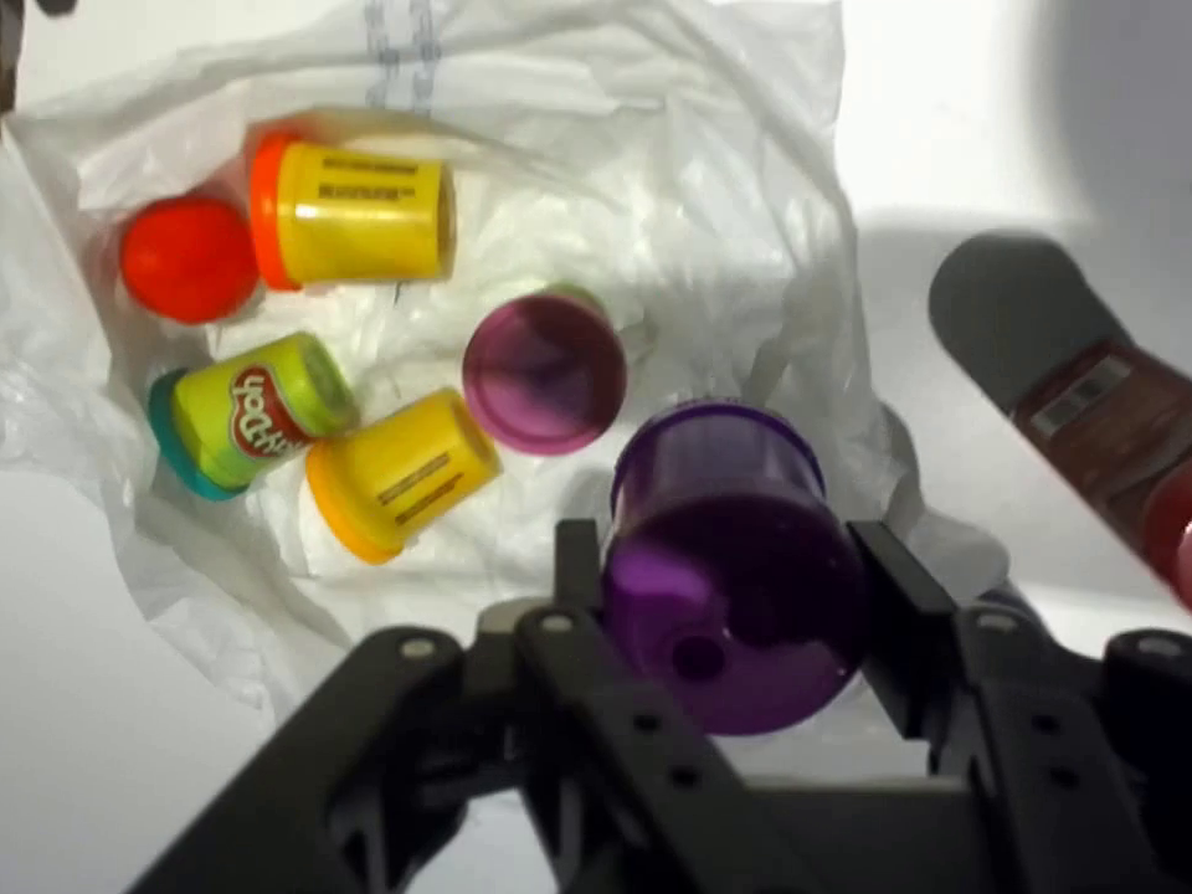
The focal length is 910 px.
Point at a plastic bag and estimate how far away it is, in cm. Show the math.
Position in the image: (628, 119)
Endpoints: (1, 467), (836, 180)
Size in the image = sqrt((836 - 1)^2 + (467 - 180)^2) = 883 px
Real size: about 27.4 cm
Depth = focal length * real size / size in the image = 910 * 27.4 / 883 = 28.2 cm
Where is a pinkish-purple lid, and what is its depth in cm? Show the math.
Position in the image: (545, 358)
Endpoints: (463, 374), (626, 374)
Size in the image = 626 - 463 = 163 px
Real size: about 5.1 cm
Depth = focal length * real size / size in the image = 910 * 5.1 / 163 = 28.5 cm
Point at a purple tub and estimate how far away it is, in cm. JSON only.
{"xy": [733, 566], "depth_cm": 15.0}
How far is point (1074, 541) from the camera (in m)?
0.335
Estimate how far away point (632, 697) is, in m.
0.101
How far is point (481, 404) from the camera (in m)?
0.287
